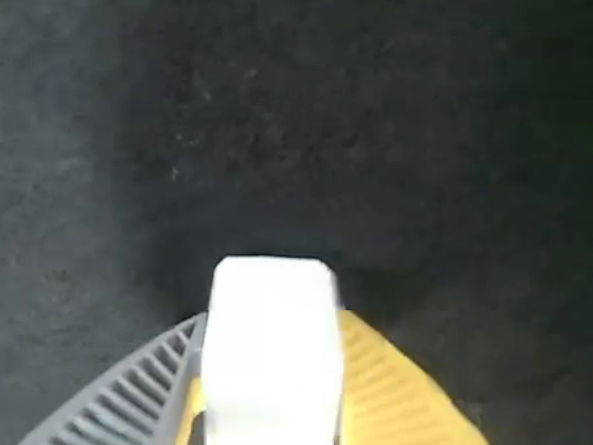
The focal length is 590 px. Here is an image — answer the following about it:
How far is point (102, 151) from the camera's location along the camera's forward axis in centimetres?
10.0

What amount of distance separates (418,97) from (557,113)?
2.4cm

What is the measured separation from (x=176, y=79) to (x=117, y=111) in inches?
0.45

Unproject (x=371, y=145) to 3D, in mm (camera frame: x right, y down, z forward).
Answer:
(13, -13, 105)

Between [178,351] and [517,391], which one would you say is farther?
[517,391]

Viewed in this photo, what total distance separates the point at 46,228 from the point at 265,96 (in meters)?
0.046

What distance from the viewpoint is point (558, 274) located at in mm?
120

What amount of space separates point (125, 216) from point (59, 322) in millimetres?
28

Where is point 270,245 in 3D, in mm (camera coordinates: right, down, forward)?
(-5, 4, 111)

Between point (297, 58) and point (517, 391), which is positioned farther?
point (517, 391)

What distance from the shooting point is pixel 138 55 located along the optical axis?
94 millimetres

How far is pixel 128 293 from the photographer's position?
0.113m

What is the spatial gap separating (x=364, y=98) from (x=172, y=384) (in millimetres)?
58

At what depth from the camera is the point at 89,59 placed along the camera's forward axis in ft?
0.307

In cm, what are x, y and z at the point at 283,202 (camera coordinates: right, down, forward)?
(-0.2, -0.4, 10.8)

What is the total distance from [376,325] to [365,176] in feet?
0.108

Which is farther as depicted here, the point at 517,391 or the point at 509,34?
the point at 517,391

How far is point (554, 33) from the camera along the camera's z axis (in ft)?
0.325

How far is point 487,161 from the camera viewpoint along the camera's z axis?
108 millimetres

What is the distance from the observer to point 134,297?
0.114 m

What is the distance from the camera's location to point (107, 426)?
0.090 m
